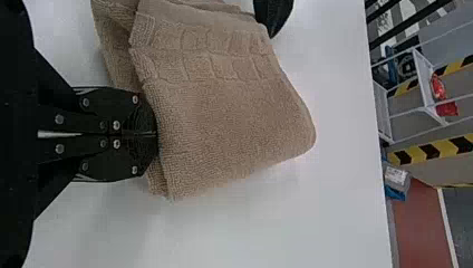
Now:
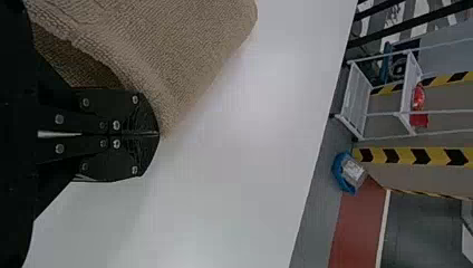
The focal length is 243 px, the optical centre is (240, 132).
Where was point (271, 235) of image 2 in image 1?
[368, 235]
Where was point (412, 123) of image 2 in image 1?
[440, 114]
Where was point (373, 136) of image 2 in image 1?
[403, 137]
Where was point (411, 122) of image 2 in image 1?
[439, 113]
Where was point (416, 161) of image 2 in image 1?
[459, 150]
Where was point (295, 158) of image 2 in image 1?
[364, 162]
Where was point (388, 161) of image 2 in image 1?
[429, 157]
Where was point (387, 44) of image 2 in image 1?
[387, 48]
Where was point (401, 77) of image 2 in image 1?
[412, 74]
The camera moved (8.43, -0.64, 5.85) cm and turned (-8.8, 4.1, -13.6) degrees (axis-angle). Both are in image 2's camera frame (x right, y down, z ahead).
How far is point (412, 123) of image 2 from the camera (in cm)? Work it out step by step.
In image 1: (440, 114)
Lens distortion: small
Corrected for the turn = (440, 114) rotated by (8.8, -4.1, 13.6) degrees = (417, 122)
Disparity in x = 417 − 412 = 5 px, too small to triangulate
Depth ≈ 166.8 cm
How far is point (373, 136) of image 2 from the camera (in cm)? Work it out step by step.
In image 1: (403, 137)
Lens distortion: small
Corrected for the turn = (403, 137) rotated by (8.8, -4.1, 13.6) degrees = (377, 135)
Disparity in x = 377 − 373 = 4 px, too small to triangulate
Depth ≈ 203.0 cm
